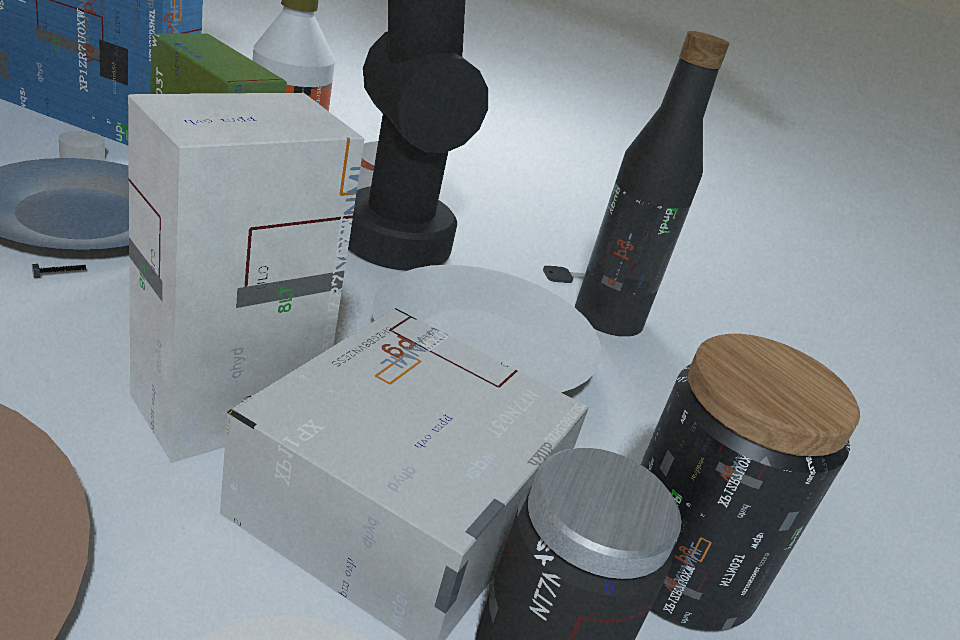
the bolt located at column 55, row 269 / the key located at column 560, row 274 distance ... 397 mm
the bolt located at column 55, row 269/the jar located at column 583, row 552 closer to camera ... the jar
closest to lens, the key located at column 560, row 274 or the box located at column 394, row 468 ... the box
